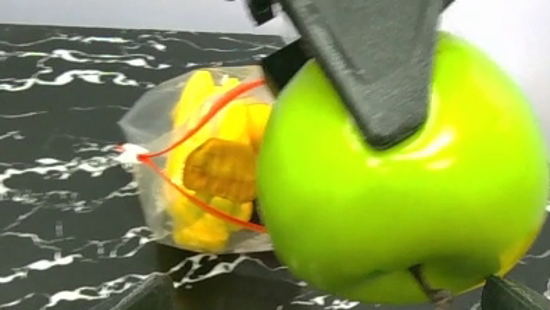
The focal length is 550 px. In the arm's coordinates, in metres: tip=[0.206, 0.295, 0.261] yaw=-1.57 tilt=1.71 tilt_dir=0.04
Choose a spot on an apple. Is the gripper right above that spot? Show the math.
Apple: pixel (407, 223)
Spot straight below the gripper: (325, 289)
Offset right in the picture: about 0.009 m
Offset up in the picture: about -0.007 m (measured parallel to the ground, though from here the point appears above the landing spot)
Picture right, in the arm's axes = (cos(yaw), sin(yaw)) = (cos(-1.57), sin(-1.57)) = (0.001, -1.000)
Picture up, in the arm's axes = (-sin(yaw), cos(yaw)) = (1.000, 0.001)
Move = offset right * picture right + offset up * picture up = 0.009 * (0.001, -1.000) + (-0.007) * (1.000, 0.001) = (-0.007, -0.009) m
Target = tip + move = (0.206, 0.295) + (-0.007, -0.009) = (0.199, 0.286) m
Length of the move = sqrt((-0.007)^2 + (-0.009)^2) = 0.011 m
Lined up (within 0.02 m)? 0.011 < 0.02, so yes
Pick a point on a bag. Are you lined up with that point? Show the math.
Bag: pixel (195, 129)
Spot straight below the gripper: (325, 289)
Offset right in the picture: about -0.059 m
Offset up in the picture: about 0.209 m
Picture right, in the arm's axes = (cos(yaw), sin(yaw)) = (cos(-1.57), sin(-1.57)) = (0.001, -1.000)
Picture up, in the arm's axes = (-sin(yaw), cos(yaw)) = (1.000, 0.001)
Move = offset right * picture right + offset up * picture up = -0.059 * (0.001, -1.000) + 0.209 * (1.000, 0.001) = (0.209, 0.059) m
Target = tip + move = (0.206, 0.295) + (0.209, 0.059) = (0.415, 0.354) m
Length of the move = sqrt(0.209^2 + 0.059^2) = 0.217 m
Lined up (within 0.02 m)? 0.217 >= 0.02, so no
